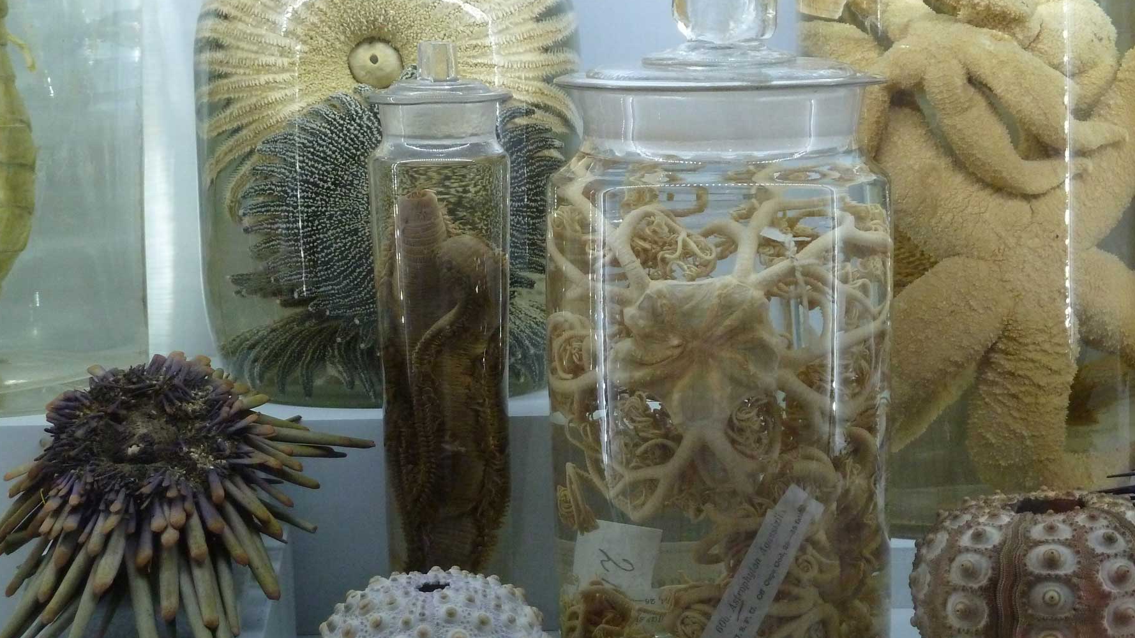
the dark spiny sea urchin at 339,245 measured width:
15.0 centimetres.
the glass jar at 441,314 length estimate:
22.4 centimetres.
longest side of the glass jar lid at 437,82:
5.9 centimetres.
viewer distance to the glass jar at 441,314:
96.0 centimetres.
